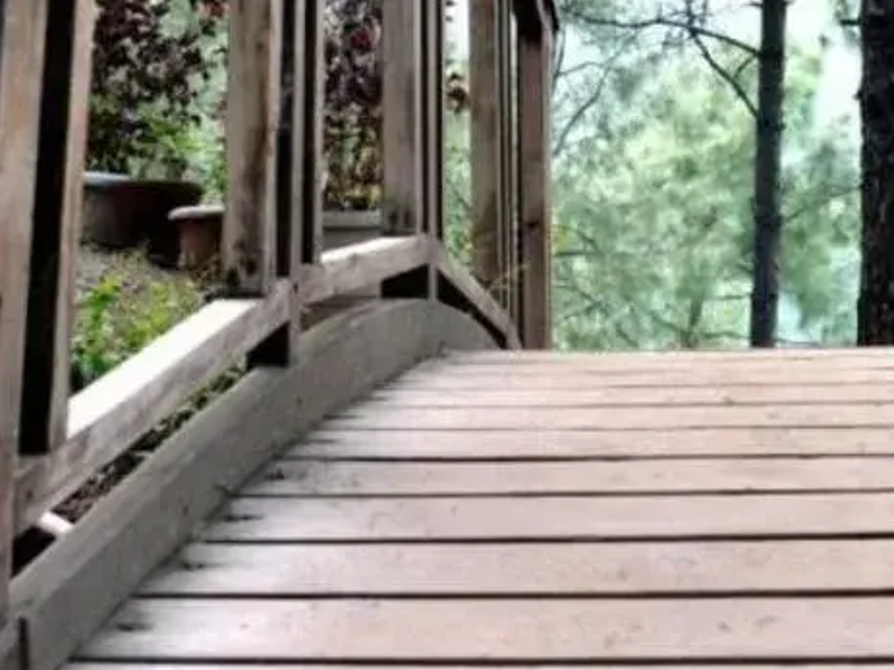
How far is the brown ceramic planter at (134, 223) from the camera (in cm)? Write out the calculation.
Endpoints: (82, 199), (201, 199)
Real size ≈ 36.6 cm
Size in pixels = 201 − 82 = 119 px
Focal length ≈ 1950 px
Distance from the camera = focal length × real size / size in pixels = 1950 × 36.6 / 119 = 599.7 cm
